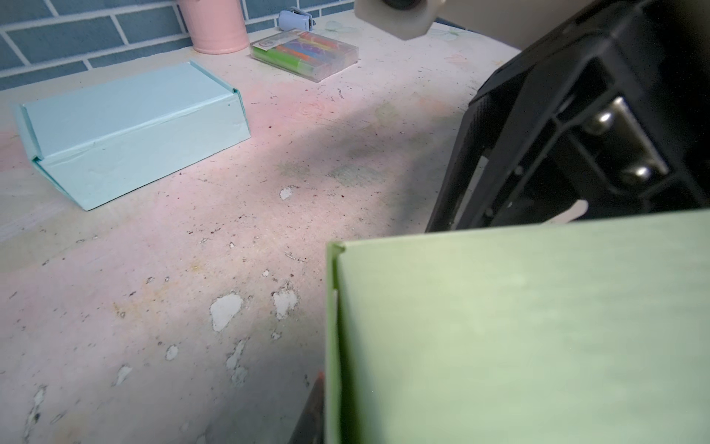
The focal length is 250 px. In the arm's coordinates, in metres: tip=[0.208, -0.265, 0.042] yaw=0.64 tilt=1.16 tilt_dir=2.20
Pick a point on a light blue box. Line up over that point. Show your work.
Light blue box: pixel (107, 137)
Where the gripper would land: (340, 405)
Gap right in the picture ≈ -0.176 m
Gap up in the picture ≈ 0.154 m
Picture right, in the arm's axes = (cos(yaw), sin(yaw)) = (cos(0.64), sin(0.64)) = (0.802, 0.597)
Picture up, in the arm's axes = (-sin(yaw), cos(yaw)) = (-0.597, 0.802)
Move = gap right * picture right + gap up * picture up = -0.176 * (0.802, 0.597) + 0.154 * (-0.597, 0.802) = (-0.233, 0.018) m
Goal = tip + move = (0.208, -0.265) + (-0.233, 0.018) = (-0.025, -0.247) m
Distance to move = sqrt((-0.233)^2 + 0.018^2) = 0.234 m
Lined up before moving (within 0.02 m)? 0.234 >= 0.02, so no
